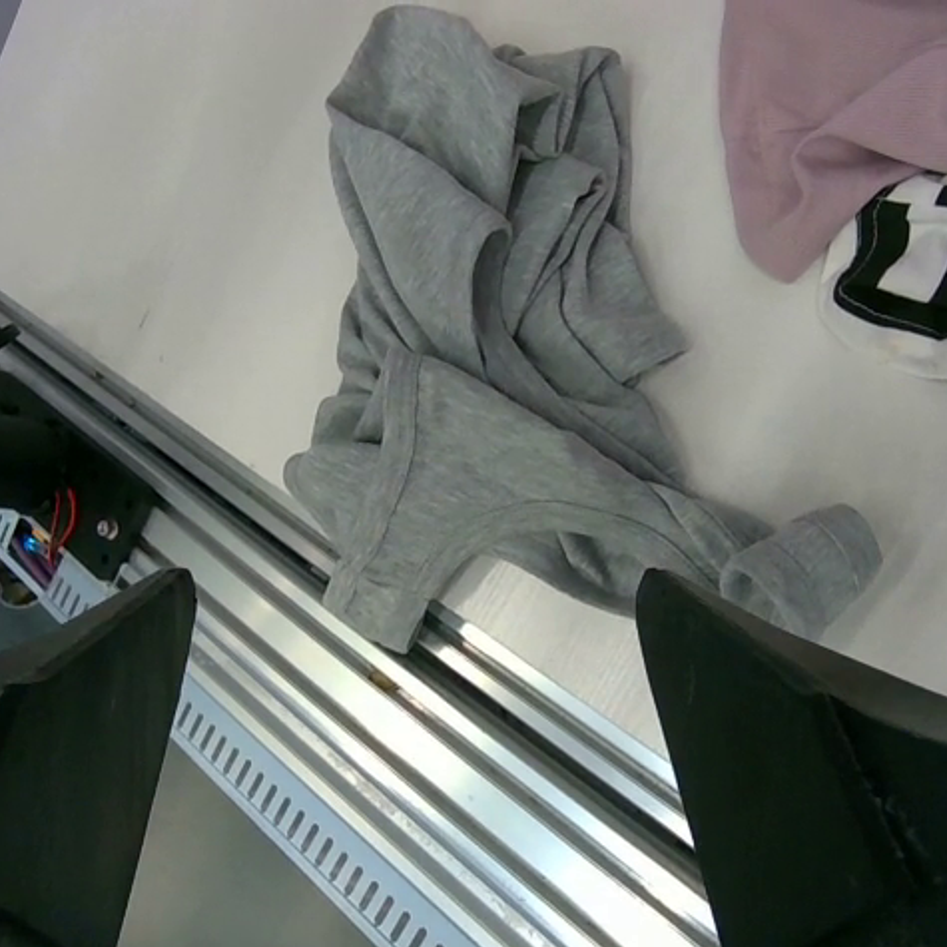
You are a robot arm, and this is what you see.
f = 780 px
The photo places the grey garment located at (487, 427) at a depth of 33.4 cm.
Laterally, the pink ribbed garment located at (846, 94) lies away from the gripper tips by 17.8 cm to the right.
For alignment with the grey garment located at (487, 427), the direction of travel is right.
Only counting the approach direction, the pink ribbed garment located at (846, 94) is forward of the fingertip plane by 24.8 cm.
